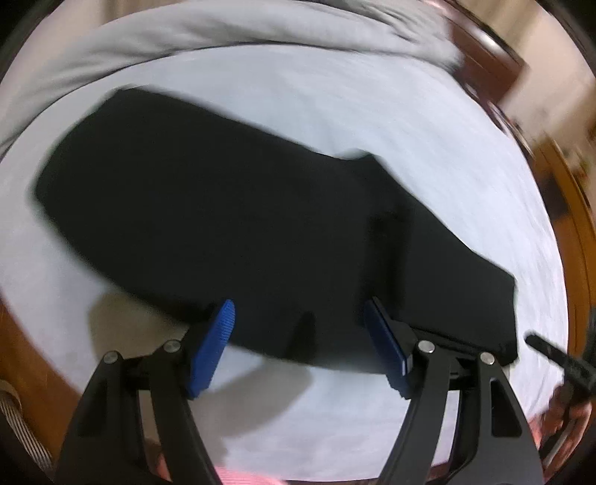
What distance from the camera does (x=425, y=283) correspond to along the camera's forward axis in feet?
0.700

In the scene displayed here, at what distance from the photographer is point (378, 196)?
237mm

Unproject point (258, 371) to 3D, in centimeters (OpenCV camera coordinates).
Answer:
(-3.0, 9.3, 15.6)

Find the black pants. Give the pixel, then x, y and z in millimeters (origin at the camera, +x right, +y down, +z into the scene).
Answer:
(261, 224), at (-30, -19, 184)

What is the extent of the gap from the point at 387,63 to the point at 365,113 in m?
0.487

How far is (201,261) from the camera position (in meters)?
0.159

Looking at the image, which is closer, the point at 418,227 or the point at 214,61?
the point at 418,227

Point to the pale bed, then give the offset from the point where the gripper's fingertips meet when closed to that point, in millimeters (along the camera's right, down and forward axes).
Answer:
(335,112), offset (58, -247, 185)

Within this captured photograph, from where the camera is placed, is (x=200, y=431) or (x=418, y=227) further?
(x=418, y=227)

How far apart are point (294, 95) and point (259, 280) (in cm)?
29.7

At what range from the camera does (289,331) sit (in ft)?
0.537

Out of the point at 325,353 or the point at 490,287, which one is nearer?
the point at 325,353

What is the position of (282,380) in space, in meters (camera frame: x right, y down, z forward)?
(-0.012, 0.102, 0.157)

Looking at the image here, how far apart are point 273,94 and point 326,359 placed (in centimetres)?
34.9

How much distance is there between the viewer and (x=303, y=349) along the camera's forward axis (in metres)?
0.163

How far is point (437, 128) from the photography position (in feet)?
1.426

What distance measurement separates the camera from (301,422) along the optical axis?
145mm

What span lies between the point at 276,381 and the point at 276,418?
32 millimetres

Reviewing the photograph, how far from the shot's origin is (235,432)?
5.15 inches
